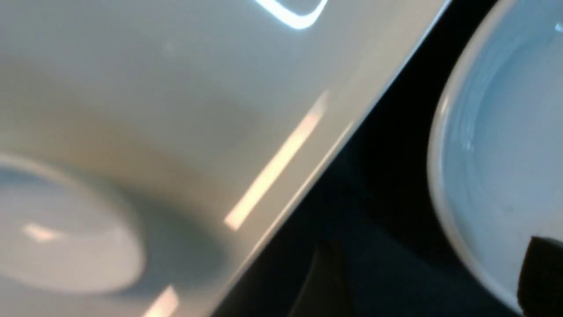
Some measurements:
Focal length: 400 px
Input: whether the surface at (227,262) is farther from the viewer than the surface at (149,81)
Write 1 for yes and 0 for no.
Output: 1
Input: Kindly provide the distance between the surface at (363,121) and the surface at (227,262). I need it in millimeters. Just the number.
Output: 77
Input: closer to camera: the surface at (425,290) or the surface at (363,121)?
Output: surface at (363,121)
